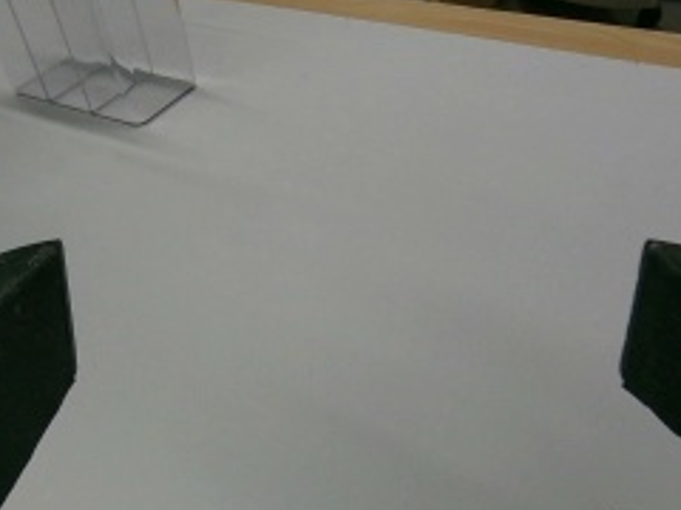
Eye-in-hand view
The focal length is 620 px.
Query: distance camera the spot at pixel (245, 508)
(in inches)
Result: ~7.7 inches
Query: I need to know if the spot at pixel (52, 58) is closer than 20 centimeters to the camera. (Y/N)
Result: N
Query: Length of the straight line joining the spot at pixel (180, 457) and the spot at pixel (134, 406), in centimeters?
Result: ~2.9 centimeters
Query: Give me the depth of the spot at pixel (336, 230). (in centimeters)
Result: ~28.8 centimeters
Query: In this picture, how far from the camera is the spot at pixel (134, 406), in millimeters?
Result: ~223 millimeters
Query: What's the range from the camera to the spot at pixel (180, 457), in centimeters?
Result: ~20.8 centimeters
